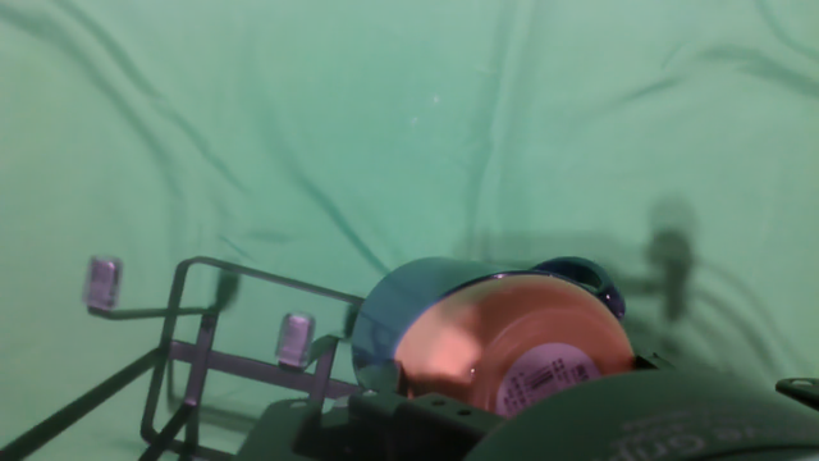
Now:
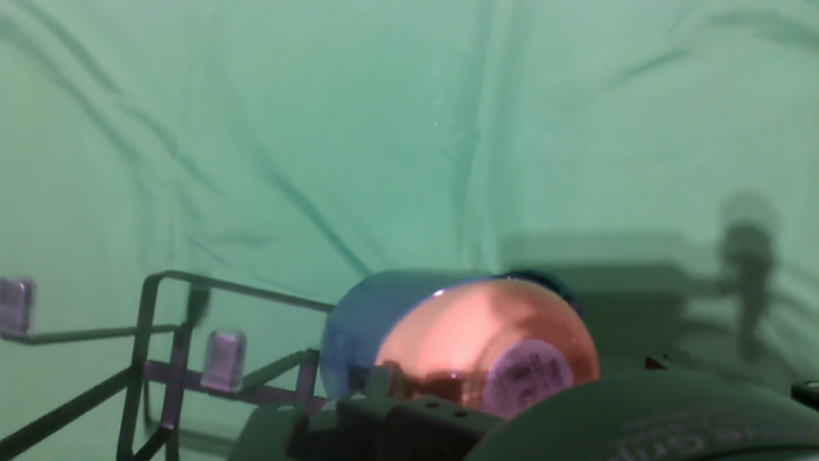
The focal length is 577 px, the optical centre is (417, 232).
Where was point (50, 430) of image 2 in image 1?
[101, 404]
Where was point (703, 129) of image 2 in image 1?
[683, 149]
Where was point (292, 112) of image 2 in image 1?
[318, 118]
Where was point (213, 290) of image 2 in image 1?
[242, 276]
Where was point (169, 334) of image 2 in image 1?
[197, 317]
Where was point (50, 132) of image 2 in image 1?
[86, 127]
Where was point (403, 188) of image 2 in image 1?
[418, 191]
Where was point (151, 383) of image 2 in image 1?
[176, 362]
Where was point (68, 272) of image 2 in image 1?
[99, 258]
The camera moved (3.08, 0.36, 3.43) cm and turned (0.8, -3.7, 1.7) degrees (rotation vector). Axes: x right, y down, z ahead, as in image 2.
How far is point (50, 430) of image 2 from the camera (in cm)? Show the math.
Match in image 1: (101, 404)
Lens distortion: small
Without the rotation = (101, 404) rotated by (-0.8, 3.7, -1.7) degrees = (152, 416)
Shift in x = 152 - 50 = 102 px
Pixels from centre = 152 - 417 = -265 px
Depth = (focal length * move right - pixels from centre * move ahead) / shift = (577 * 3.08 - (-265) * 3.43) / 102 = (1777.16 - (-908.95)) / 102 = 2686.11 / 102 = 26.3 cm
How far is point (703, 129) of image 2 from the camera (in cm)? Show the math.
Match in image 1: (683, 149)
Lens distortion: small
Without the rotation = (683, 149) rotated by (-0.8, 3.7, -1.7) degrees = (726, 146)
Shift in x = 726 - 703 = 23 px
Pixels from centre = 726 - 417 = 309 px
Depth = (focal length * move right - pixels from centre * move ahead) / shift = (577 * 3.08 - 309 * 3.43) / 23 = (1777.16 - 1059.87) / 23 = 717.29 / 23 = 31.2 cm
